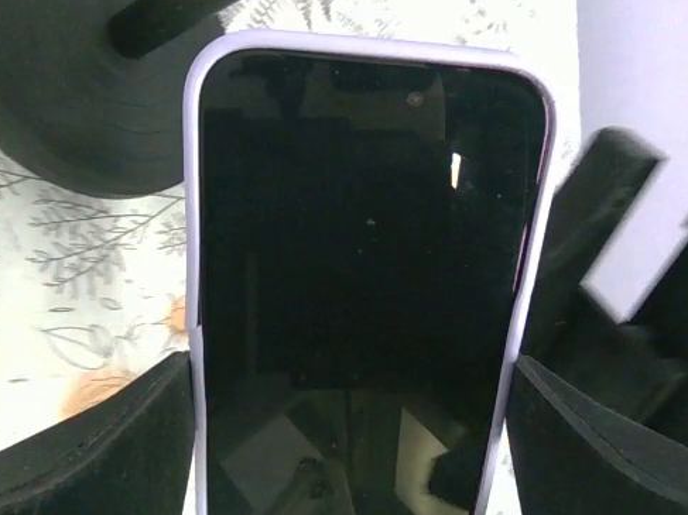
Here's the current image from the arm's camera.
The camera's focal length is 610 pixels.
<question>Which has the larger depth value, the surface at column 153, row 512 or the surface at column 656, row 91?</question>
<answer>surface at column 656, row 91</answer>
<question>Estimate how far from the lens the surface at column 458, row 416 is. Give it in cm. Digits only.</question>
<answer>14.2</answer>
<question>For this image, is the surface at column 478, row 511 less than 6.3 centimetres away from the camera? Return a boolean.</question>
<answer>false</answer>
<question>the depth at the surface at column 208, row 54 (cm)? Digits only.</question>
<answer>11.9</answer>
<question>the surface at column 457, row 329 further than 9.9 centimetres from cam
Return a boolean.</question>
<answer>true</answer>
